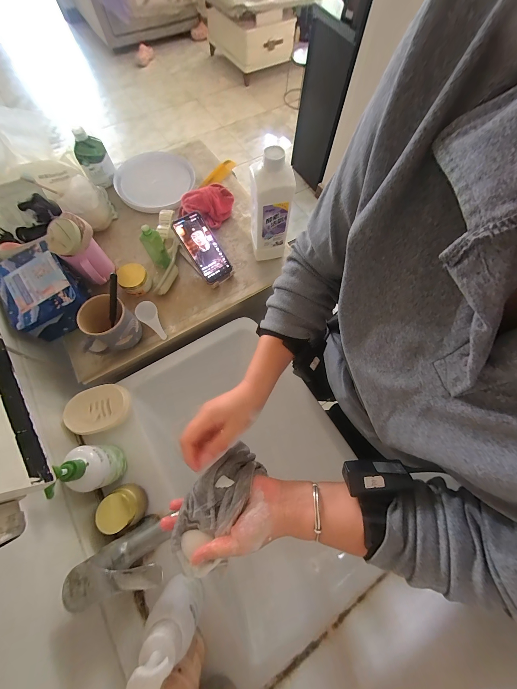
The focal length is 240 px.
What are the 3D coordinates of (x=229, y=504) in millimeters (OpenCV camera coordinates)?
(-36, 201, 301)

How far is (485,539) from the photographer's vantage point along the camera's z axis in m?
0.23

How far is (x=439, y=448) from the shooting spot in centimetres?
21.8

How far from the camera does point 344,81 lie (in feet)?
3.96

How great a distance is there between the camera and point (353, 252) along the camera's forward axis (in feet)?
0.69

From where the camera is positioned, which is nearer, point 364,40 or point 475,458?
point 475,458

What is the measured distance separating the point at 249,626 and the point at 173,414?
0.41 meters

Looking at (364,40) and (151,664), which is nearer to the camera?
(151,664)

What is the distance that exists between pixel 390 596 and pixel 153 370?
59.5 centimetres

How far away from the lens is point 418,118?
0.16 metres

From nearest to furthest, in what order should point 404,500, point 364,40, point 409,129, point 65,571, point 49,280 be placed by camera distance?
point 409,129
point 404,500
point 65,571
point 49,280
point 364,40

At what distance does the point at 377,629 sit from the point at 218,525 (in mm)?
310

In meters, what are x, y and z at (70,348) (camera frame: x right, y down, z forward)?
(-0.417, 0.009, 0.534)

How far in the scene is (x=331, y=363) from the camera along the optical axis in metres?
0.45

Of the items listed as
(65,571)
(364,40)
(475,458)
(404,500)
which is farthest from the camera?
(364,40)

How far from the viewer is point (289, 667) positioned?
0.38 meters

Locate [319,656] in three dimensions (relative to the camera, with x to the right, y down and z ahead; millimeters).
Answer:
(95, 484, 374)

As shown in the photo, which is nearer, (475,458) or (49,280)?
(475,458)

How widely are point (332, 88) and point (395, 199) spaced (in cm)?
161.6

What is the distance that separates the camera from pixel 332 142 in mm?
1438

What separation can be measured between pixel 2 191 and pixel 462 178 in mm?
831

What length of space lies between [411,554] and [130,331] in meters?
0.55

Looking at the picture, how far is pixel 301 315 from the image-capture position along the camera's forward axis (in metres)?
0.35
